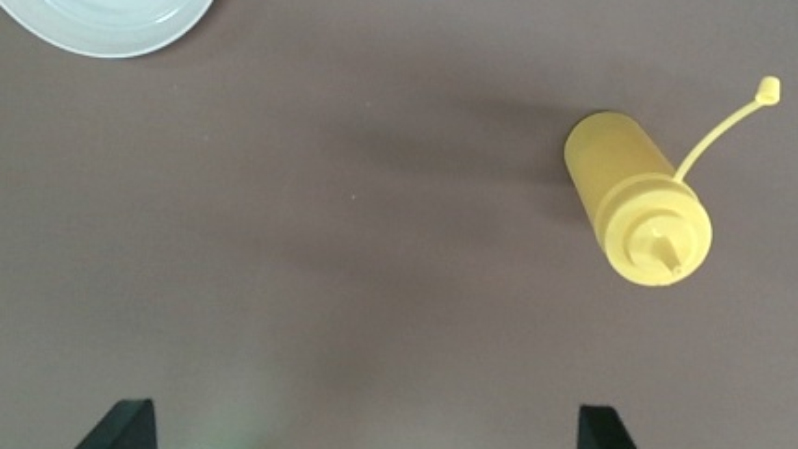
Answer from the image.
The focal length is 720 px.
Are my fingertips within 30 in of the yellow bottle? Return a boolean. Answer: true
